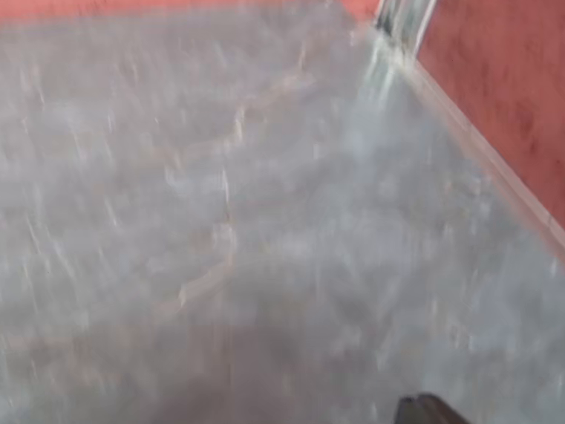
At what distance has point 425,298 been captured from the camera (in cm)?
29.4

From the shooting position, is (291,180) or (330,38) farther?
(330,38)

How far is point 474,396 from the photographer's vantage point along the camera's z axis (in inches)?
10.44

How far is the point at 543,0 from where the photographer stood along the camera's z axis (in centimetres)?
39.3

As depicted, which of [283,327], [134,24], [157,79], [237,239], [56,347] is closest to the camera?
[56,347]

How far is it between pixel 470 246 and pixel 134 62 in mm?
260

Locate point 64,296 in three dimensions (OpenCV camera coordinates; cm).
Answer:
(-11.2, 4.1, 24.5)

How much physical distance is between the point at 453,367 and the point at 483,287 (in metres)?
0.052

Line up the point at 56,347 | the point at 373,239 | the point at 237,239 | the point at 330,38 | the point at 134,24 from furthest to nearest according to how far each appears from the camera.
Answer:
the point at 330,38, the point at 134,24, the point at 373,239, the point at 237,239, the point at 56,347

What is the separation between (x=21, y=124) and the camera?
12.39 inches

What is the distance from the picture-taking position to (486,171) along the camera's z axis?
365 millimetres

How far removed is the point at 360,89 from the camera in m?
0.404

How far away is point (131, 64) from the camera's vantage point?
1.241 ft

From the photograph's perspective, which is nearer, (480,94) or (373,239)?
(373,239)

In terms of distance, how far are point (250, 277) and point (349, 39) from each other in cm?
25.3

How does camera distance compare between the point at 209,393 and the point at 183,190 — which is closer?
the point at 209,393

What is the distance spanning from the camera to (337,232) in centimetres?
30.9

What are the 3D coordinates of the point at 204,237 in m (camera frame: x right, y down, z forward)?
(-0.046, 0.013, 0.287)

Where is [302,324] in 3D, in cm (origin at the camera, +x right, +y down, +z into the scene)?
(0.6, 5.0, 26.7)

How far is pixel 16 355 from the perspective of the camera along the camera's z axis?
0.223 m

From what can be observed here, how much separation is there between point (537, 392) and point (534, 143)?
206 millimetres

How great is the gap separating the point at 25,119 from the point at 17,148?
0.029m
